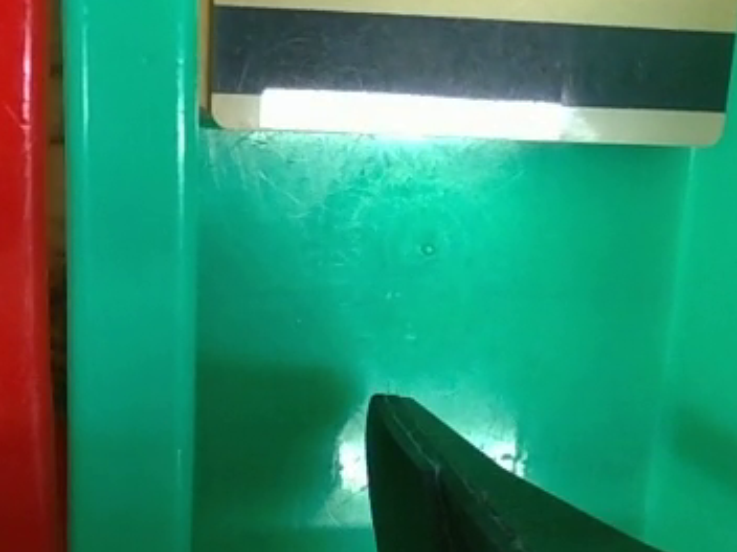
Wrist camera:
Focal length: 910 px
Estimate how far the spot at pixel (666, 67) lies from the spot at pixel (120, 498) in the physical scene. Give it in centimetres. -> About 10.8cm
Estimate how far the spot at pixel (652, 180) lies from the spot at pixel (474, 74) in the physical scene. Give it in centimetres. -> About 4.7cm
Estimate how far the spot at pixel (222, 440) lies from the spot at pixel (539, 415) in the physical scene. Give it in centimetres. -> About 5.8cm
